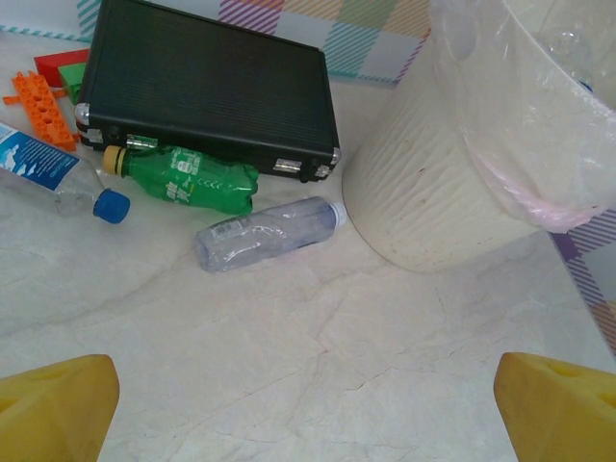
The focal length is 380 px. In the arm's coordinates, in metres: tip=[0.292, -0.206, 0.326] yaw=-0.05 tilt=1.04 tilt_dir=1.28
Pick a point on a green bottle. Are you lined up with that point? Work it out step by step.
Green bottle: pixel (174, 173)
Spot straight below the gripper: (176, 433)
Offset right in the picture ≈ -0.045 m
Offset up in the picture ≈ 0.233 m
Picture right, in the arm's axes = (cos(yaw), sin(yaw)) = (cos(-0.05), sin(-0.05)) = (0.999, -0.050)
Picture up, in the arm's axes = (-sin(yaw), cos(yaw)) = (0.050, 0.999)
Move = offset right · picture right + offset up · picture up = -0.045 · (0.999, -0.050) + 0.233 · (0.050, 0.999) = (-0.033, 0.235) m
New position = tip + move = (0.292, -0.206) + (-0.033, 0.235) = (0.259, 0.029) m
Distance to move = √((-0.033)² + 0.235²) = 0.237 m
Lined up (within 0.02 m)? 0.237 ≥ 0.02, so no
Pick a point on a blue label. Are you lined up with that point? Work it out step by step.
Blue label: pixel (26, 156)
Spot straight below the gripper: (176, 433)
Offset right in the picture ≈ -0.173 m
Offset up in the picture ≈ 0.220 m
Picture right, in the arm's axes = (cos(yaw), sin(yaw)) = (cos(-0.05), sin(-0.05)) = (0.999, -0.050)
Picture up, in the arm's axes = (-sin(yaw), cos(yaw)) = (0.050, 0.999)
Move = offset right · picture right + offset up · picture up = -0.173 · (0.999, -0.050) + 0.220 · (0.050, 0.999) = (-0.162, 0.228) m
New position = tip + move = (0.292, -0.206) + (-0.162, 0.228) = (0.130, 0.022) m
Distance to move = √((-0.162)² + 0.228²) = 0.280 m
Lined up (within 0.02 m)? 0.280 ≥ 0.02, so no
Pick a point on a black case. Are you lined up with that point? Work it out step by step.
Black case: pixel (176, 77)
Spot straight below the gripper: (176, 433)
Offset right in the picture ≈ -0.064 m
Offset up in the picture ≈ 0.359 m
Picture right, in the arm's axes = (cos(yaw), sin(yaw)) = (cos(-0.05), sin(-0.05)) = (0.999, -0.050)
Picture up, in the arm's axes = (-sin(yaw), cos(yaw)) = (0.050, 0.999)
Move = offset right · picture right + offset up · picture up = -0.064 · (0.999, -0.050) + 0.359 · (0.050, 0.999) = (-0.046, 0.362) m
New position = tip + move = (0.292, -0.206) + (-0.046, 0.362) = (0.246, 0.156) m
Distance to move = √((-0.046)² + 0.362²) = 0.365 m
Lined up (within 0.02 m)? 0.365 ≥ 0.02, so no
